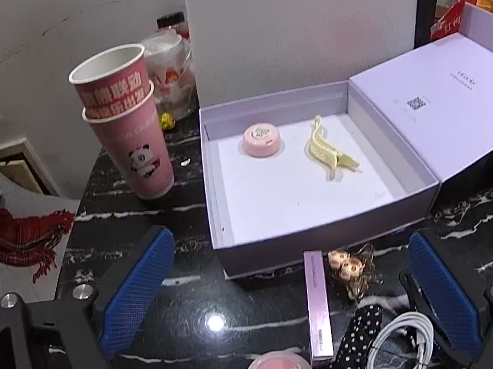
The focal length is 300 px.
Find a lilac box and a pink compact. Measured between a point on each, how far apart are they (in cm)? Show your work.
Lilac box: pixel (431, 111), depth: about 32.6 cm
Pink compact: pixel (261, 137), depth: about 38.6 cm
Difference across the image: about 20.8 cm
Depth difference = 38.6 - 32.6 = 6.0 cm
Total distance = sqrt(difference across the image^2 + depth difference^2) = sqrt(20.8^2 + 6.0^2) = 21.6 cm
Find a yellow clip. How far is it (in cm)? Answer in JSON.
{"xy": [320, 147], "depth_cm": 36.6}
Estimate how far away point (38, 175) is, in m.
0.70
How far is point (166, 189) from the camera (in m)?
0.35
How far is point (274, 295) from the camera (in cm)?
24.9
